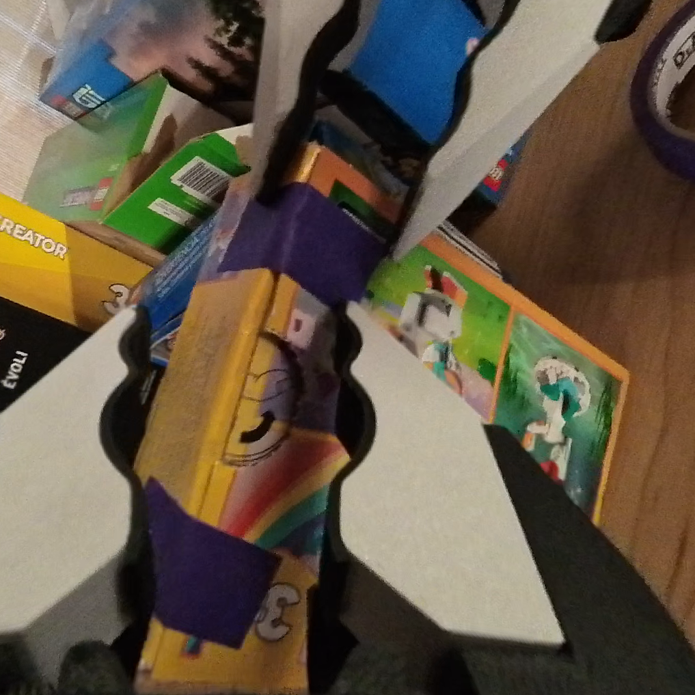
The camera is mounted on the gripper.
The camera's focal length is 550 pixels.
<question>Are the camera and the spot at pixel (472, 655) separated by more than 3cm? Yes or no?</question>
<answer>yes</answer>
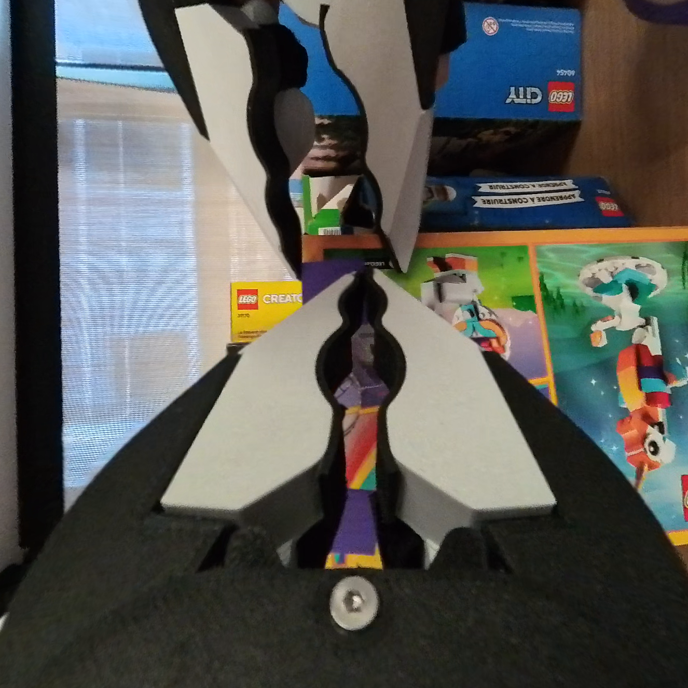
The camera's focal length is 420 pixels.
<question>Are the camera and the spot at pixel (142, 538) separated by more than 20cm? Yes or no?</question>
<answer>no</answer>
